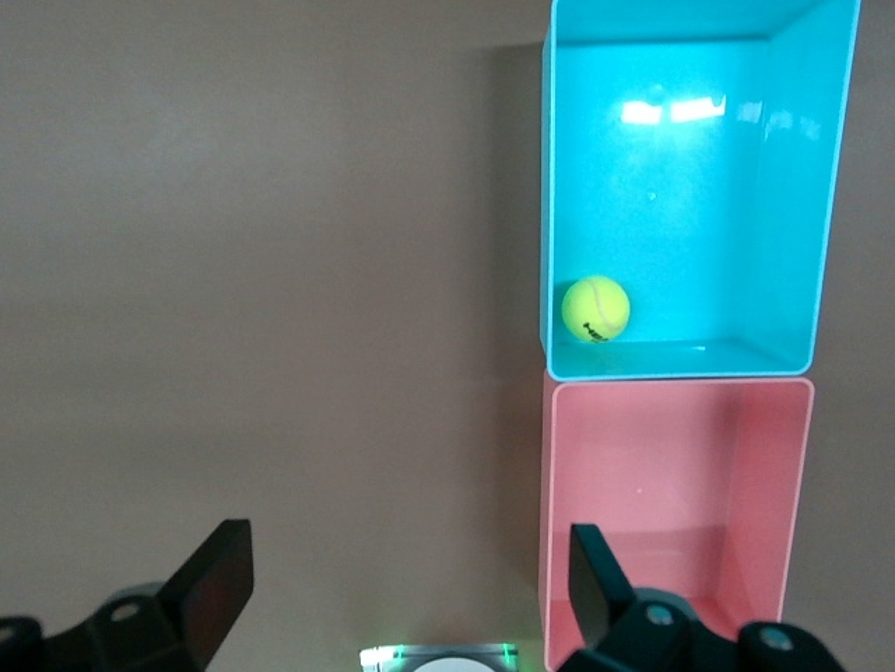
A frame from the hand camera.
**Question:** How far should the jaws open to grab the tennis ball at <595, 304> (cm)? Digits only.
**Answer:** 6.4

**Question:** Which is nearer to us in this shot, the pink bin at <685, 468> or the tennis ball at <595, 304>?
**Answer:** tennis ball

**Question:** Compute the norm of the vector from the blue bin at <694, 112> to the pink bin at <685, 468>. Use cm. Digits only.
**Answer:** 38.2

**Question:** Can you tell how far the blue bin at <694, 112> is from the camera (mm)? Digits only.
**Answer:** 532

